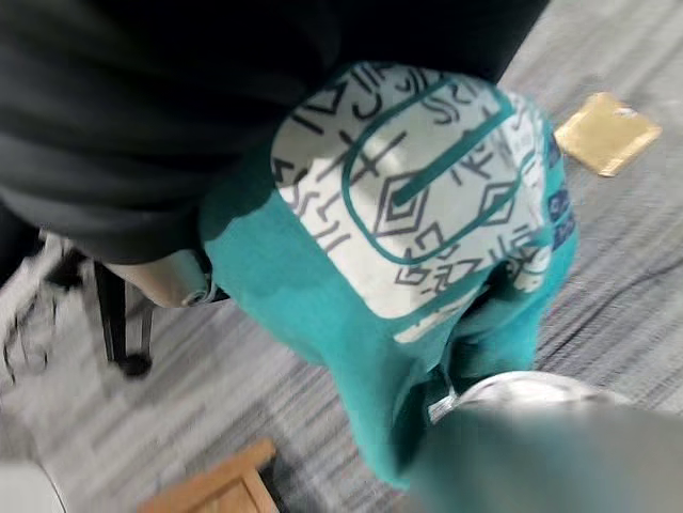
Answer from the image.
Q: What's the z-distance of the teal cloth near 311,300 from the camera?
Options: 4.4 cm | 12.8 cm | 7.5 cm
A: 7.5 cm
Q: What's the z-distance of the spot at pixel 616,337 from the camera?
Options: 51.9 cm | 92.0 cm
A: 51.9 cm
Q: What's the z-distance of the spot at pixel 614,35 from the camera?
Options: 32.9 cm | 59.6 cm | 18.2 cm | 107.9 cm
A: 59.6 cm
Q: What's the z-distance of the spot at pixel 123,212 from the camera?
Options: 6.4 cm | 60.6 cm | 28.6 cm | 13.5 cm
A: 6.4 cm
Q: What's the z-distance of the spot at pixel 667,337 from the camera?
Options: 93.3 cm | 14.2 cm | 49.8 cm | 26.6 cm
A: 49.8 cm
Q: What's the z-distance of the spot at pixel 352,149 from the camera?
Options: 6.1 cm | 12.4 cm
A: 6.1 cm
